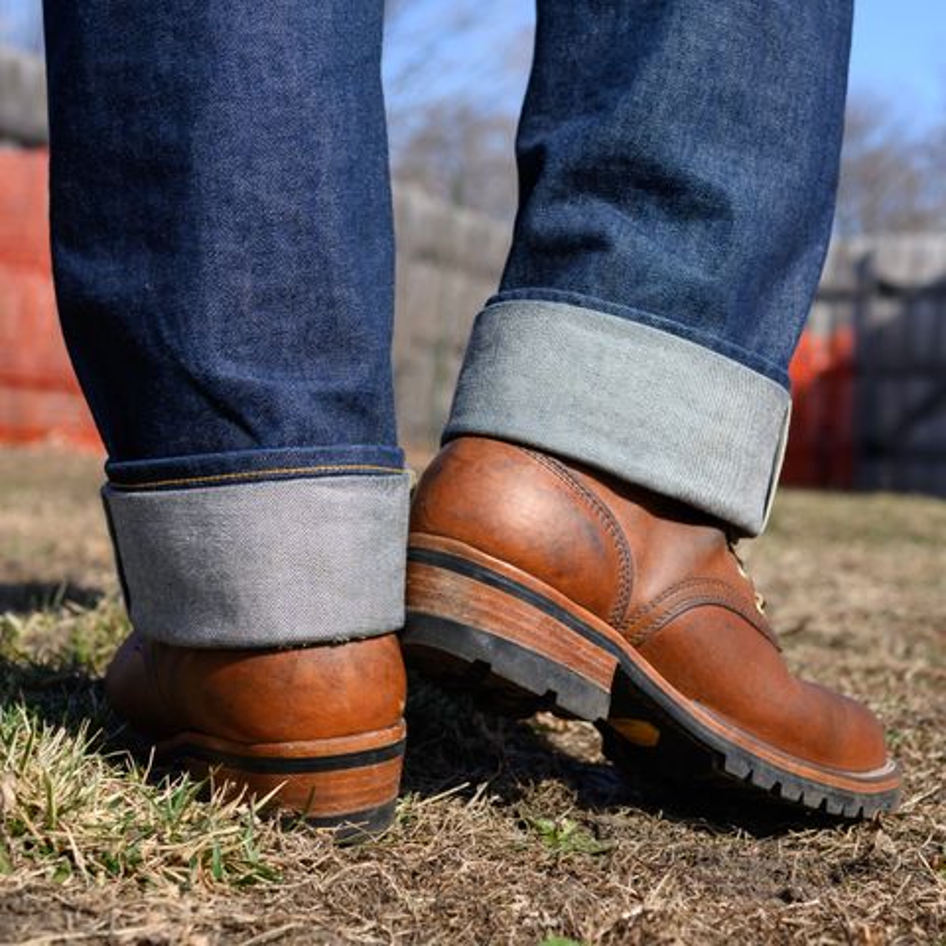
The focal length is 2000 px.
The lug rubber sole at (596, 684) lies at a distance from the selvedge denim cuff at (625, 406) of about 0.15m.
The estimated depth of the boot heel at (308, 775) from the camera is 1.06m.
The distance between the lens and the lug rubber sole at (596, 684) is 1.08m.
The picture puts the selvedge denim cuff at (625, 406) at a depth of 1.10m.
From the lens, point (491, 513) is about 1.09m away.
